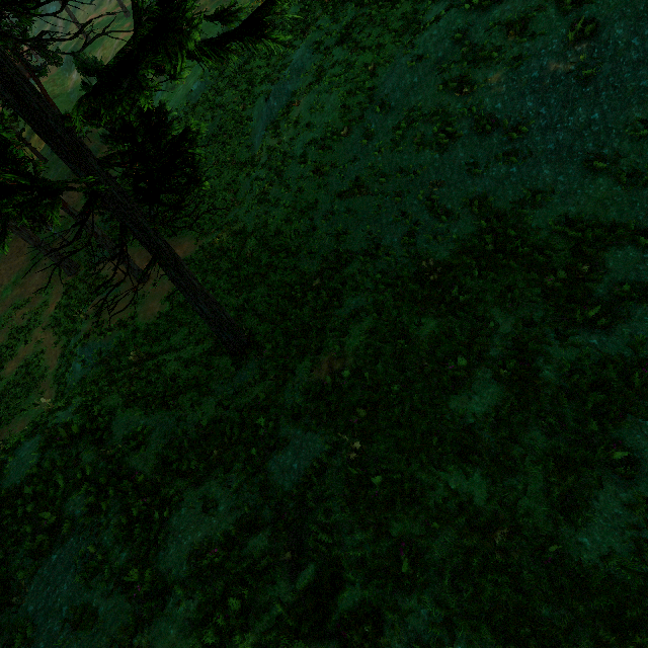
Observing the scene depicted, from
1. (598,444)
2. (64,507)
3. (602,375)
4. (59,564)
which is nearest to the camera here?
(598,444)

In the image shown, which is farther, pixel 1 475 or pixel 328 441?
pixel 1 475

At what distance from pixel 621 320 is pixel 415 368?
457cm

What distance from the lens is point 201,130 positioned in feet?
39.5

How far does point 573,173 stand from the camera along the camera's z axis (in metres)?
8.77

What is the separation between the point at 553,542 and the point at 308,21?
29630mm

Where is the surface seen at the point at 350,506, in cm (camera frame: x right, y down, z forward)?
(56, 384, 681)

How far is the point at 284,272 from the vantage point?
14.9 metres

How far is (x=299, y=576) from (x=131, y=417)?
764 centimetres

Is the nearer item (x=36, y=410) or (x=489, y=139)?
(x=489, y=139)

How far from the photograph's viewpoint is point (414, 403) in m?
7.66

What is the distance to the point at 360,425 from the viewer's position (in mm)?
7820

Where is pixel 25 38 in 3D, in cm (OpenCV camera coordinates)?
(-599, -572, 650)

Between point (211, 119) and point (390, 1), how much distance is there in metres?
16.5

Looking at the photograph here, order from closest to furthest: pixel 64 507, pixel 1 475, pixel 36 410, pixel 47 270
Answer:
1. pixel 64 507
2. pixel 1 475
3. pixel 36 410
4. pixel 47 270

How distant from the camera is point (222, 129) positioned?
2470cm

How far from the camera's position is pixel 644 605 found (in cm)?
470

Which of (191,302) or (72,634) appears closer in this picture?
(72,634)

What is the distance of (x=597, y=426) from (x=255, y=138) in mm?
24568

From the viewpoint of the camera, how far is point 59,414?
1216 cm

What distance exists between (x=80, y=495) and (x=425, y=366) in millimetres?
9668

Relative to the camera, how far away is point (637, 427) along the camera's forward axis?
19.9ft

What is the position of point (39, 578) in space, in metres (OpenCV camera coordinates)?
(-6.37, 5.71, 7.27)
